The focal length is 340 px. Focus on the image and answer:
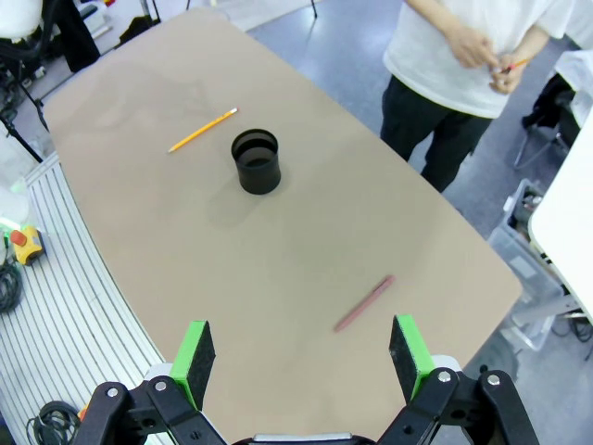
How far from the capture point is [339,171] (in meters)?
0.659

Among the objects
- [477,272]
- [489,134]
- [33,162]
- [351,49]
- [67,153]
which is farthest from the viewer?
[351,49]

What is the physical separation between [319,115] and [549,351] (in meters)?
1.719

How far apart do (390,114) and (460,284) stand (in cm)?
58.7

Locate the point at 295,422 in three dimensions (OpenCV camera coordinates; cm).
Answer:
(-0.2, 31.3, 49.2)

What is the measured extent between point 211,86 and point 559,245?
89.7 cm

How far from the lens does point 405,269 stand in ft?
1.919

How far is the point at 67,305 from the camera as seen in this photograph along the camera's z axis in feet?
2.265

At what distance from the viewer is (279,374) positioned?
0.523m

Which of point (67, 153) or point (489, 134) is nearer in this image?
point (67, 153)

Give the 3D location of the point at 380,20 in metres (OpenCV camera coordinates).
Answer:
(0.670, -1.673, 2.266)

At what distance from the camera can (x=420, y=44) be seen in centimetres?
66.6

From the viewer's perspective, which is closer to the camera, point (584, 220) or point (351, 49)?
point (584, 220)

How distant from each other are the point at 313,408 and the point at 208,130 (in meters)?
0.592

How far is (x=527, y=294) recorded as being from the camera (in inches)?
58.43

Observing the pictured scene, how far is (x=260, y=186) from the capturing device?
0.614 meters

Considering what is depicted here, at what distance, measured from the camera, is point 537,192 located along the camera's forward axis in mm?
1428
